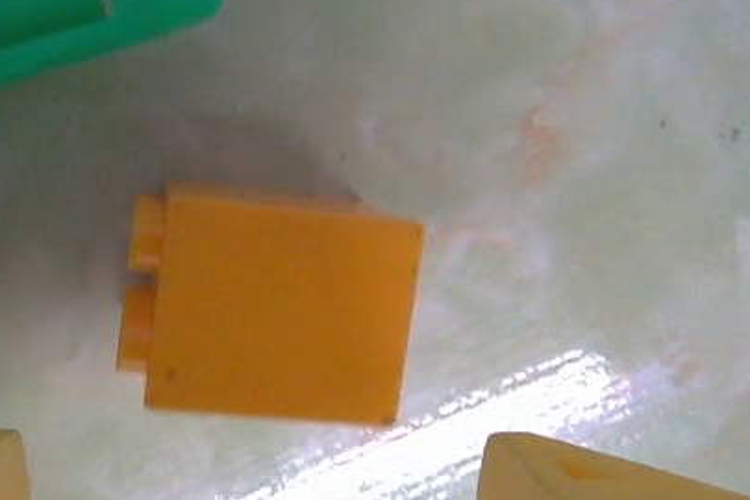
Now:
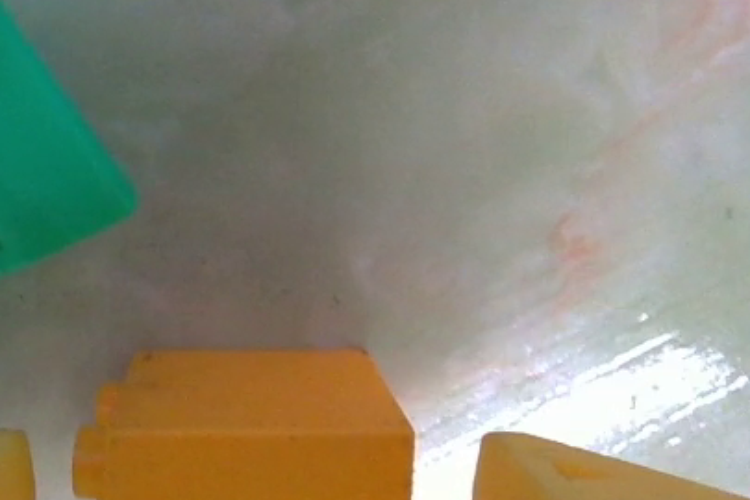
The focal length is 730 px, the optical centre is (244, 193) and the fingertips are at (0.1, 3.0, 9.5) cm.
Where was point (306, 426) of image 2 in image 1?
[338, 213]
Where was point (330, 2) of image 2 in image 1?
out of view
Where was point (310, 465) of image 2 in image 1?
[339, 246]
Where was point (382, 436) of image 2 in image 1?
[402, 225]
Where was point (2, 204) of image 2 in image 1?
out of view
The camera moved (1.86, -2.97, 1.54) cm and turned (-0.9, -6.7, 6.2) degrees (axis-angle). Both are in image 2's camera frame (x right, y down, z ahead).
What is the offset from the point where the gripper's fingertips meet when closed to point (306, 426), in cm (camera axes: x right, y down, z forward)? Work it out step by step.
In image 1: (338, 213)
Lens distortion: small
Corrected for the turn = (338, 213) rotated by (0.9, 6.7, -6.2) degrees = (427, 187)
Disparity in y = 187 - 426 = -239 px
Pixels from centre = 187 - 193 = -6 px
Depth = (focal length × move down - pixels from centre × move ahead) / disparity = (730 × (-2.97) - (-6) × 1.54) / (-239) = (-2168.1 - (-9.24)) / (-239) = -2158.86 / (-239) = 9.0 cm
Right of the camera = (x - centre x) × depth / focal length = (306 - 244) × 9.0 / 730 = 0.8 cm
Down from the camera = (y - centre y) × depth / focal length = (426 - 193) × 9.0 / 730 = 2.9 cm
From the fingertips = (right, down, depth) - fingertips = (0.8, 2.9, 9.0) - (0.1, 3.0, 9.5) = (0.7, -0.1, -0.5) cm
If I closed now, would that point be between the fingertips? yes
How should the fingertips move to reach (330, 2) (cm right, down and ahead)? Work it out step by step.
In image 1: out of view, so can't triangulate
Estimated depth ≈ 11.4 cm
Right of the camera = (x - centre x) × depth / focal length = (330 - 244) × 11.4 / 730 = 1.3 cm
Down from the camera = (y - centre y) × depth / focal length = (2 - 193) × 11.4 / 730 = -3.0 cm
From the fingertips = (right, down, depth) - fingertips = (1.3, -3.0, 11.4) - (0.1, 3.0, 9.5) = (1.2, -6.0, 1.9) cm
If I closed now, would that point be between the fingertips? no
